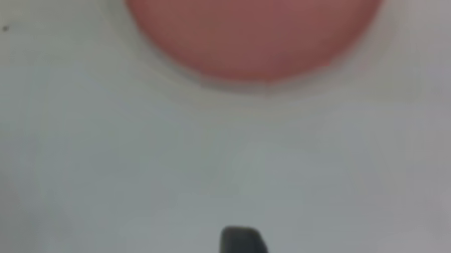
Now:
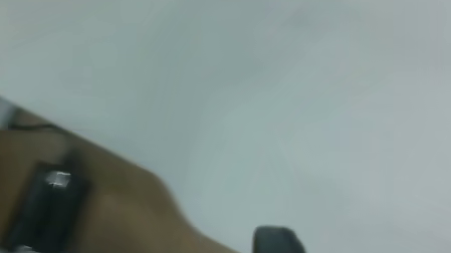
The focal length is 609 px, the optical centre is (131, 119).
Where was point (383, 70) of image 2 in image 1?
[188, 195]
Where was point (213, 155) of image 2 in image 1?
out of view
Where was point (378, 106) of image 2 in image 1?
[190, 233]
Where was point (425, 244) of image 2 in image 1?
out of view
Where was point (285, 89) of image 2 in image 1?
[102, 230]
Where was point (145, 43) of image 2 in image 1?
out of view
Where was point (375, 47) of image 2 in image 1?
[177, 173]
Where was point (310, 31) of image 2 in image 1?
[116, 165]
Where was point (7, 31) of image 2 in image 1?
out of view
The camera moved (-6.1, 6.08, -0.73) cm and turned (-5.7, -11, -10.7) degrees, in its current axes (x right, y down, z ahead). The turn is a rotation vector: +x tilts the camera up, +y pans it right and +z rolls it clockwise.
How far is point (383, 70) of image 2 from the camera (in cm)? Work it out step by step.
In image 1: (188, 195)
Lens distortion: small
With the camera's turn undone = (188, 195) rotated by (5.7, 11, 10.7) degrees = (298, 156)
Shift in y = 156 − 70 = 86 px
Pixels from centre = 156 − 119 = 37 px
Depth = (focal length × move down − pixels from centre × move ahead) ÷ shift = (609 × 6.08 − 37 × (-0.73)) ÷ 86 = (3702.72 − (-27.01)) ÷ 86 = 3729.73 ÷ 86 = 43.4 cm
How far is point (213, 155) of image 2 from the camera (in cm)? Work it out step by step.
In image 1: out of view, so can't triangulate
Depth by eye ≈ 45.6 cm
